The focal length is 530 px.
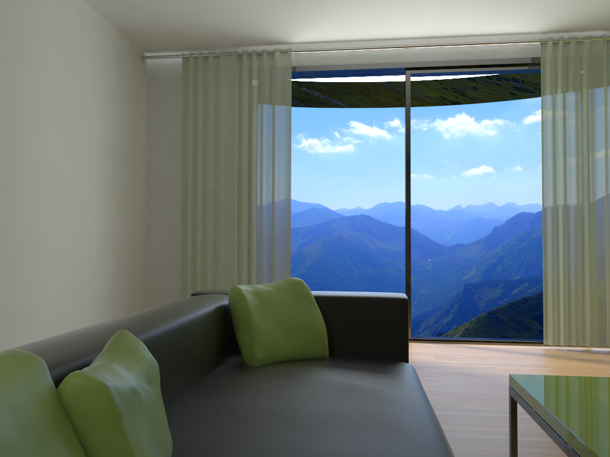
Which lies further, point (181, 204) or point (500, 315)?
point (500, 315)

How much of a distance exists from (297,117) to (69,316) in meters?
7.87

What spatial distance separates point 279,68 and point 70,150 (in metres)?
1.94

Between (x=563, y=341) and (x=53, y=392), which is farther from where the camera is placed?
(x=563, y=341)

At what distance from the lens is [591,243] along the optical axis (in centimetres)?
433

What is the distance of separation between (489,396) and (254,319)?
1.63 m

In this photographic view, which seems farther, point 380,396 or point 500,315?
point 500,315

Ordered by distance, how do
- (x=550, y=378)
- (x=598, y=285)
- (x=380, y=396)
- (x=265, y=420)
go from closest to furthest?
(x=265, y=420) → (x=380, y=396) → (x=550, y=378) → (x=598, y=285)

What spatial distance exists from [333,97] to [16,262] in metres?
8.63

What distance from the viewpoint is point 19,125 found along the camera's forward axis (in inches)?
125

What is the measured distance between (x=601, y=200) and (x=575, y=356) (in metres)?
1.31

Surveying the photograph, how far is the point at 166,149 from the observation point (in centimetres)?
495

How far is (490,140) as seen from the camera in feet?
34.2

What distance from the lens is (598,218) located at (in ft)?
14.3

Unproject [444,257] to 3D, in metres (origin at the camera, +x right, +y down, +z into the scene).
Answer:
(2.81, 0.58, 10.63)

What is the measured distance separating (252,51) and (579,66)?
2790 mm

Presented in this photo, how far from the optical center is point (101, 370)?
3.00 ft

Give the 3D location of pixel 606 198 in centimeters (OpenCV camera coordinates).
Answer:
(247, -25, 432)

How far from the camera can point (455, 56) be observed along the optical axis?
465 cm

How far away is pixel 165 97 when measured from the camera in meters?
4.97

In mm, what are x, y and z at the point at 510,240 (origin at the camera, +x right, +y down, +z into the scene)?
(3986, 237, 10232)

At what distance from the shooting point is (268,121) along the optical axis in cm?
472

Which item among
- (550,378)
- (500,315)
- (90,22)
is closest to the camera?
(550,378)
